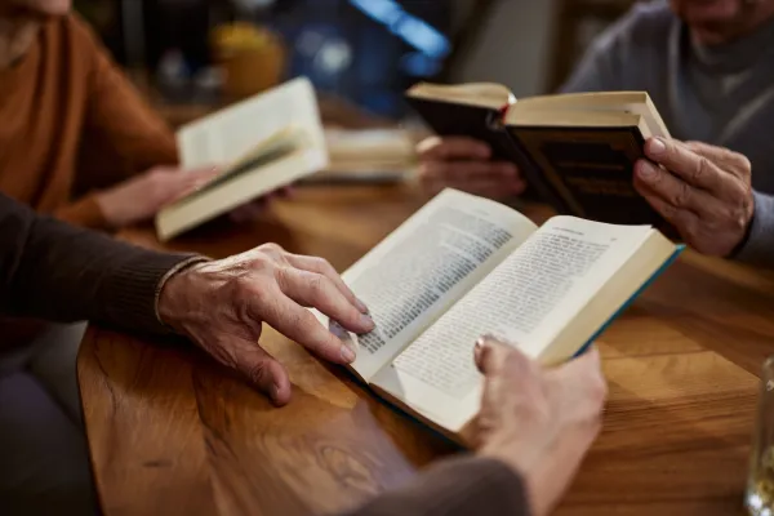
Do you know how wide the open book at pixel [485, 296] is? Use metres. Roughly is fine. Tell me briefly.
The open book at pixel [485, 296]: about 0.24 meters.
